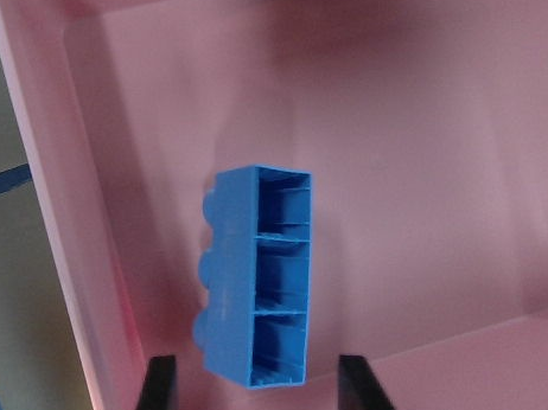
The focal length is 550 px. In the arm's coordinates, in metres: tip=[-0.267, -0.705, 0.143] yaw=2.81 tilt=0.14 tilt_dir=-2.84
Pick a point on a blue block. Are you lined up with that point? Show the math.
Blue block: pixel (253, 328)
Going straight down, the gripper lands at: (223, 299)
Offset right in the picture ≈ 0.011 m
Offset up in the picture ≈ -0.009 m
Picture right, in the arm's axes = (cos(yaw), sin(yaw)) = (cos(2.81), sin(2.81)) = (-0.946, 0.326)
Picture up, in the arm's axes = (-sin(yaw), cos(yaw)) = (-0.326, -0.946)
Move = offset right · picture right + offset up · picture up = 0.011 · (-0.946, 0.326) + (-0.009) · (-0.326, -0.946) = (-0.007, 0.012) m
Target = tip + move = (-0.267, -0.705) + (-0.007, 0.012) = (-0.274, -0.693) m
Length of the move = √((-0.007)² + 0.012²) = 0.014 m
Lined up (within 0.02 m)? 0.014 < 0.02, so yes
